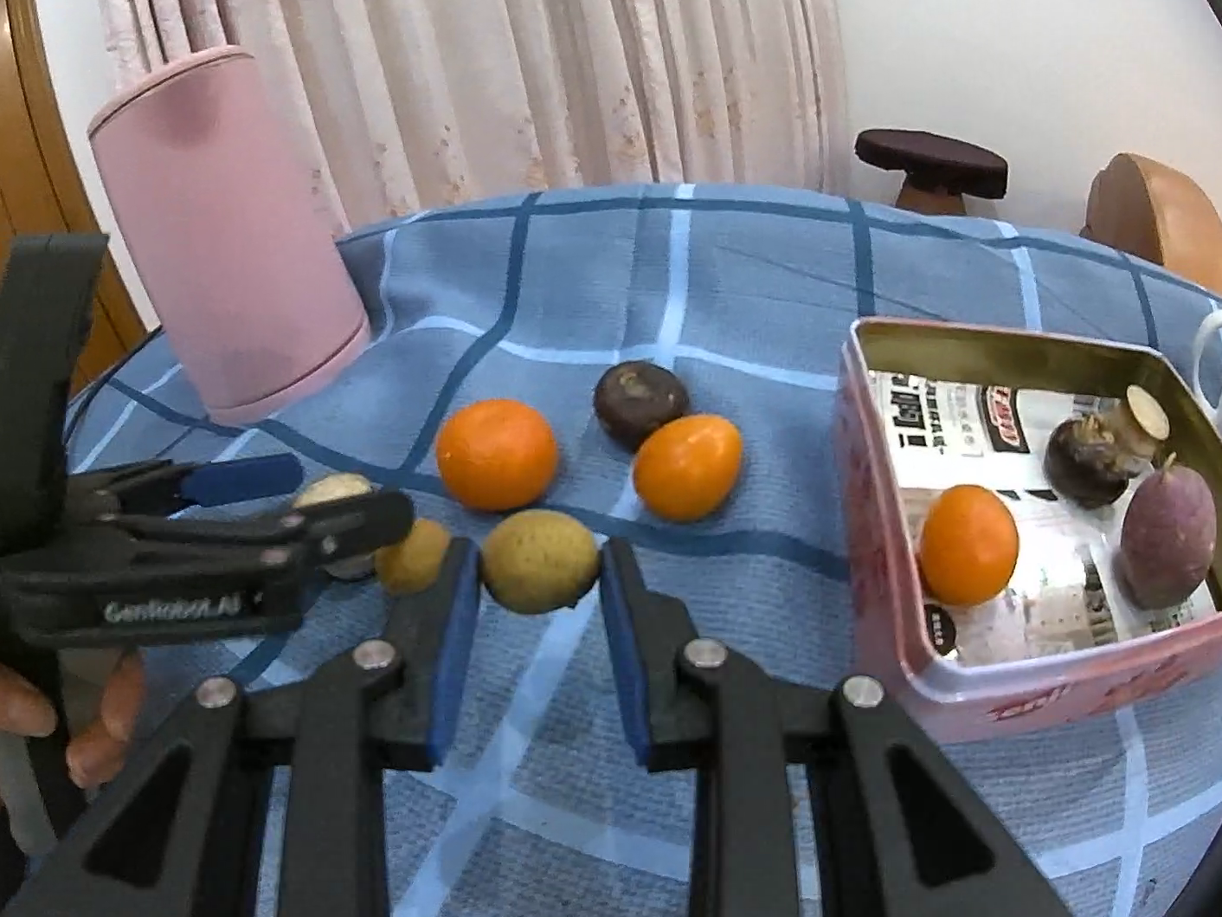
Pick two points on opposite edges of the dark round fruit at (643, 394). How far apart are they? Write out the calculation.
Real size ~ 3.8 cm
Opposite edges: (601, 425), (672, 373)
Size in the image = sqrt((672 - 601)**2 + (425 - 373)**2) = 88 px
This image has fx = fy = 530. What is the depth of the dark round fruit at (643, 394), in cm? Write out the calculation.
Depth = focal length * real size / size in the image = 530 * 3.8 / 88 = 22.9 cm
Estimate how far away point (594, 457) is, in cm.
22.3
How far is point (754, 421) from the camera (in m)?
0.212
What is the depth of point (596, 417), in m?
0.241
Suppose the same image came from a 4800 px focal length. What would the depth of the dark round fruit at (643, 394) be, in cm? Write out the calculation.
Depth = focal length * real size / size in the image = 4800 * 3.8 / 88 = 207.3 cm
